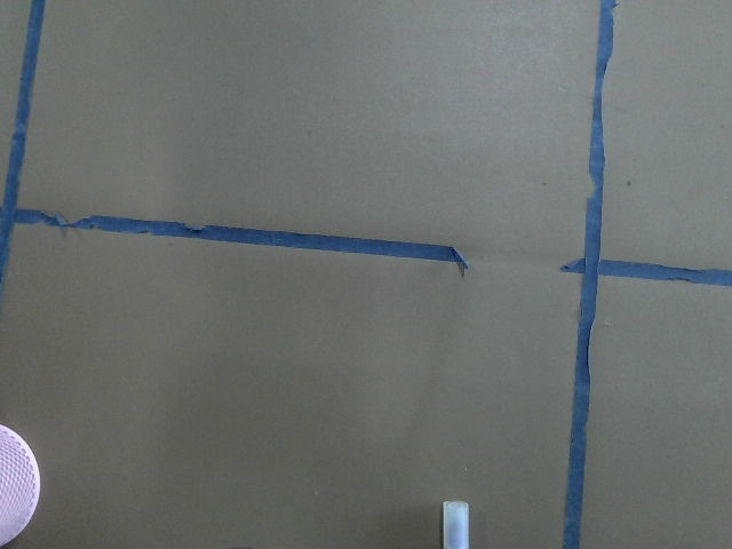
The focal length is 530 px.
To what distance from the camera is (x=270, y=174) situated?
0.359 meters

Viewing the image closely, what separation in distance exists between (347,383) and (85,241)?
20.3 centimetres

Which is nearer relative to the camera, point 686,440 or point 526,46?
point 686,440

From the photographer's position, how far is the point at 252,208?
0.358 metres

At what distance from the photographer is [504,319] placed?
34.5 cm

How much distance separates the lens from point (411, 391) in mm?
343

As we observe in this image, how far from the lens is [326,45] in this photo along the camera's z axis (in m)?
0.366

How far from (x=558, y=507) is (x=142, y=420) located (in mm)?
274

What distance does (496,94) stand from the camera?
358 mm

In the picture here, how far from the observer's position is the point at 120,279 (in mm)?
357

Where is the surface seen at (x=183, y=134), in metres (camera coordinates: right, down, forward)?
(-0.127, -0.095, 0.364)

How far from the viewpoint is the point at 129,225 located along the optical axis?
1.182 ft

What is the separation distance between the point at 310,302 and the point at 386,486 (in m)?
0.128

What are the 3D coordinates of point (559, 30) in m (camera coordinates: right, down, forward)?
(0.131, -0.165, 0.360)

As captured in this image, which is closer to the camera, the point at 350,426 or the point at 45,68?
the point at 350,426

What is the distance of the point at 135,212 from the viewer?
361mm

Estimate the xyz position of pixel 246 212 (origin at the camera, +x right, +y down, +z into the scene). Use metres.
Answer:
(-0.082, -0.041, 0.358)

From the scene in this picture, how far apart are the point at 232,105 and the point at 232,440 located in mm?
226

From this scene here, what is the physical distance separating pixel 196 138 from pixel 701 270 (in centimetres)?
34.7

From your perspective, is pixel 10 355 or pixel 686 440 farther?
pixel 10 355

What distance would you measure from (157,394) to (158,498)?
67mm
